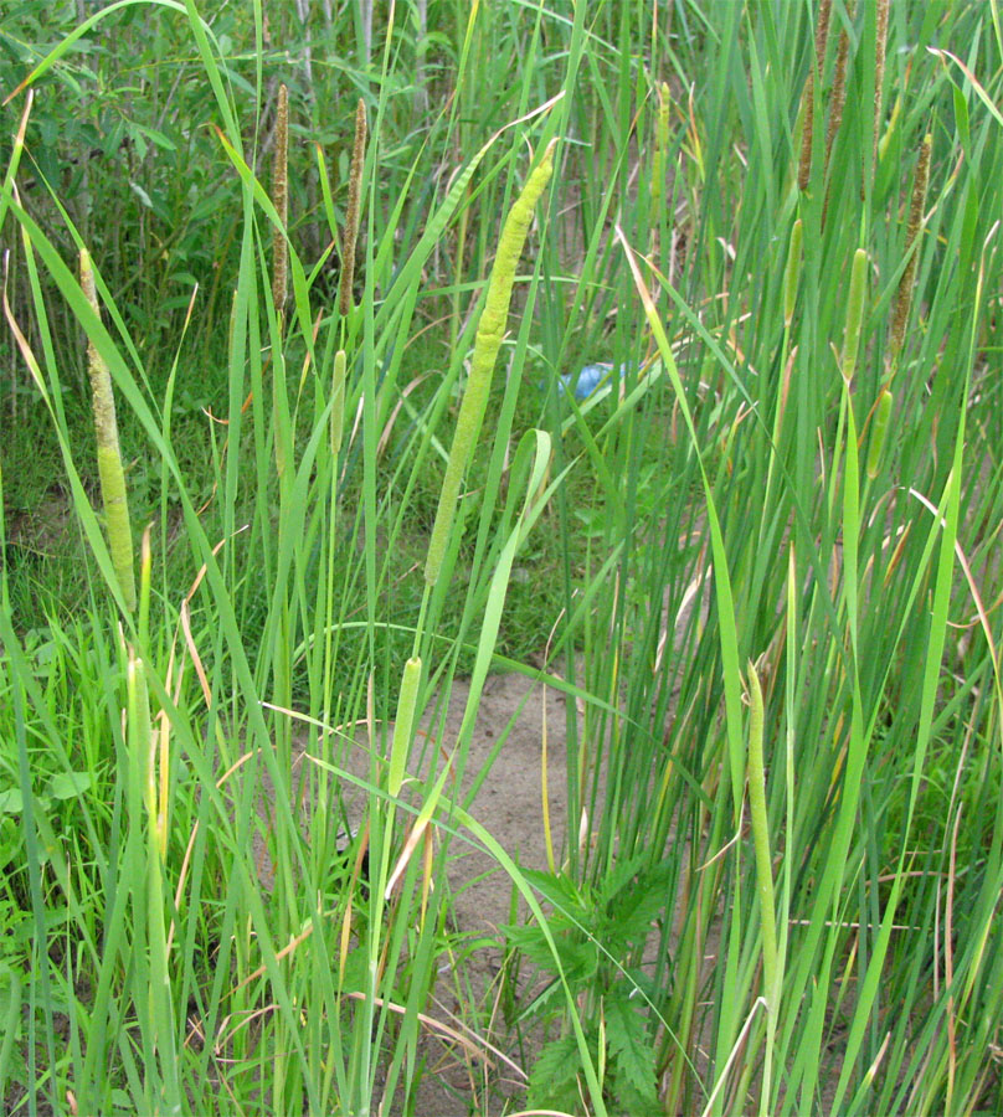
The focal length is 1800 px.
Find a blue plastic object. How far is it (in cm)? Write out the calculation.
Location: (590, 379)
Edge pixels: (565, 386), (626, 366)
Size in pixels = sqrt((626 - 565)^2 + (386 - 366)^2) = 64 px
Real size ≈ 10.6 cm
Distance from the camera = focal length * real size / size in pixels = 1800 * 10.6 / 64 = 298.1 cm
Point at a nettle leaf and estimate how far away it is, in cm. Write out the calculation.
Location: (631, 1050)
Edge pixels: (615, 1000), (648, 1103)
Size in pixels = sqrt((648 - 615)^2 + (1103 - 1000)^2) = 108 px
Real size ≈ 10.1 cm
Distance from the camera = focal length * real size / size in pixels = 1800 * 10.1 / 108 = 168.3 cm
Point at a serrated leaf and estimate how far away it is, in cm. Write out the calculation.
Location: (555, 1075)
Edge pixels: (545, 1106), (569, 1033)
Size in pixels = sqrt((569 - 545)^2 + (1106 - 1033)^2) = 77 px
Real size ≈ 7.3 cm
Distance from the camera = focal length * real size / size in pixels = 1800 * 7.3 / 77 = 170.6 cm
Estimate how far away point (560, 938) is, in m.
1.743
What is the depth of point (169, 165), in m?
2.985
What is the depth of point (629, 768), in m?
1.769
